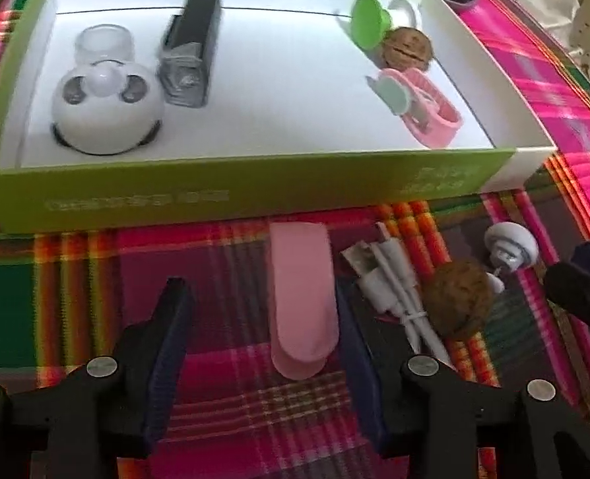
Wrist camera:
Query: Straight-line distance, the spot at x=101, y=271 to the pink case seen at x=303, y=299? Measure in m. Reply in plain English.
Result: The distance of the spot at x=101, y=271 from the pink case seen at x=303, y=299 is about 0.067 metres.
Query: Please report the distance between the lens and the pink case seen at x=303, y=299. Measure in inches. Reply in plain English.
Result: From the viewpoint of this photo, the pink case seen at x=303, y=299 is 4.6 inches away.
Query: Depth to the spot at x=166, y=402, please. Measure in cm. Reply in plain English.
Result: From where the picture was taken, the spot at x=166, y=402 is about 8.4 centimetres away.
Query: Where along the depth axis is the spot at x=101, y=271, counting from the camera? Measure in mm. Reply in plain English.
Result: From the lens, the spot at x=101, y=271 is about 124 millimetres away.
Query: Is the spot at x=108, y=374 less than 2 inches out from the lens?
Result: nope
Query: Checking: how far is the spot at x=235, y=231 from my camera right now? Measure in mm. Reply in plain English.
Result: Measured from the camera, the spot at x=235, y=231 is 144 millimetres away.
